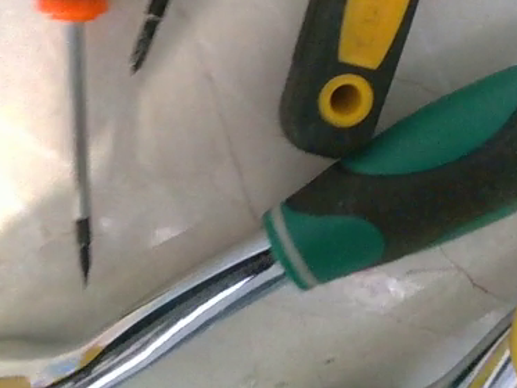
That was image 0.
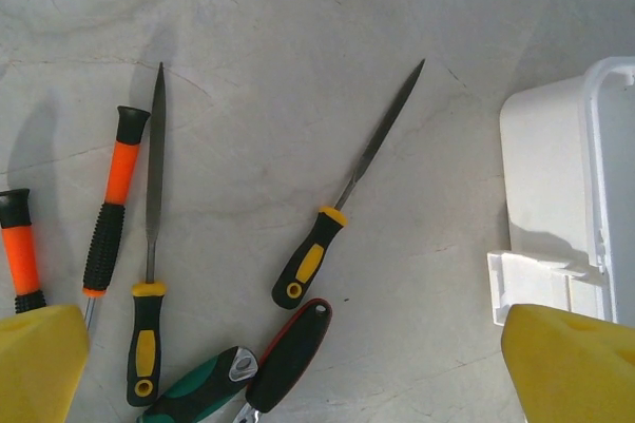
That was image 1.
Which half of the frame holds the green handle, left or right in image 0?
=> right
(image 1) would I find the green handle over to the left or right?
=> left
